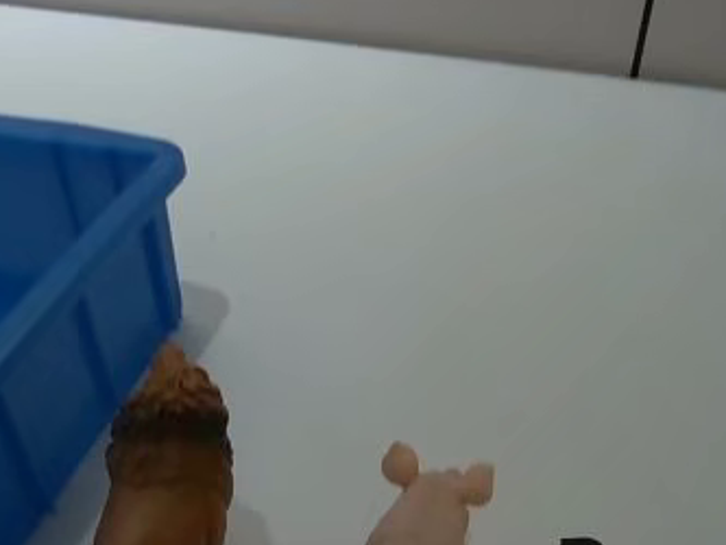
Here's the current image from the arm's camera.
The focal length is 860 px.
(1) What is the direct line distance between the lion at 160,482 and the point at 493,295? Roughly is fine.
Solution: 19 centimeters
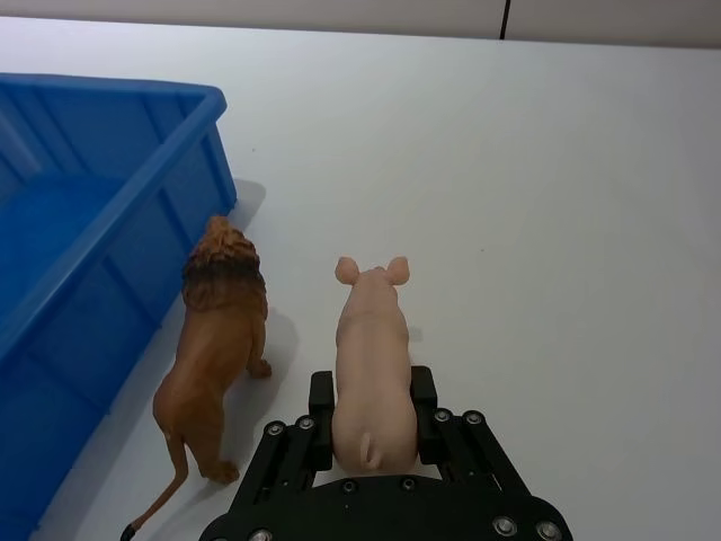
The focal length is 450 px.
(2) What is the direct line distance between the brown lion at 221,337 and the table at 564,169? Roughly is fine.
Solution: 25 centimeters
